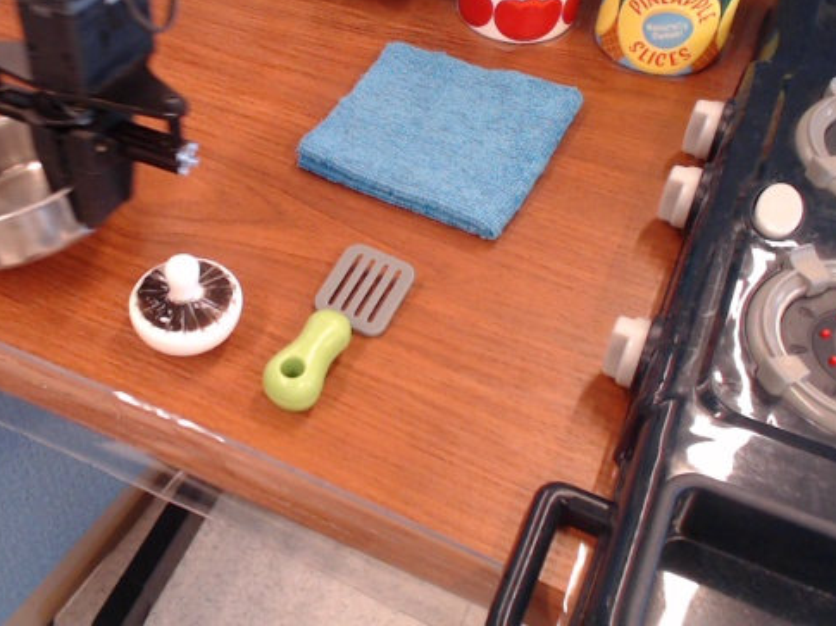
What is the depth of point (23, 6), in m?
0.38
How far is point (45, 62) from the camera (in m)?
0.39
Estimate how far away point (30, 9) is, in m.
0.38
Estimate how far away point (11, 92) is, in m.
0.43
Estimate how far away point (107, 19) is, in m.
0.39
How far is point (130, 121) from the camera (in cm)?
40.9
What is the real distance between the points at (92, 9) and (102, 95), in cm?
3.2
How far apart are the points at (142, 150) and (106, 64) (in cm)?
3.5
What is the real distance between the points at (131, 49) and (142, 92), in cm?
2.6
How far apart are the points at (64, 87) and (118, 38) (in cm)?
2.7
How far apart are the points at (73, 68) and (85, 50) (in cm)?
0.8
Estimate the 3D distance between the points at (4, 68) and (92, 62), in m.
0.04
